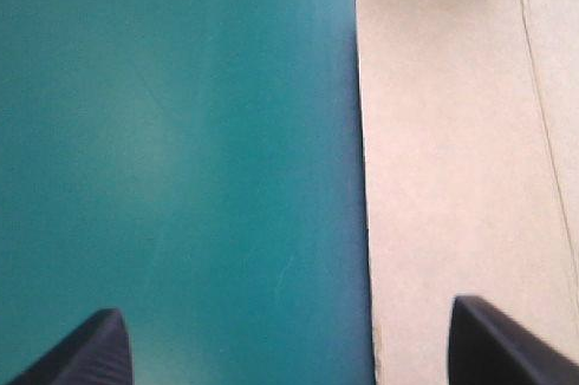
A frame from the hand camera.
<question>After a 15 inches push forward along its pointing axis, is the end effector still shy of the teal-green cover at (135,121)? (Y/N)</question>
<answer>N</answer>
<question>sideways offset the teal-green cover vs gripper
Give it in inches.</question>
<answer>Close to 3.5 inches left.</answer>
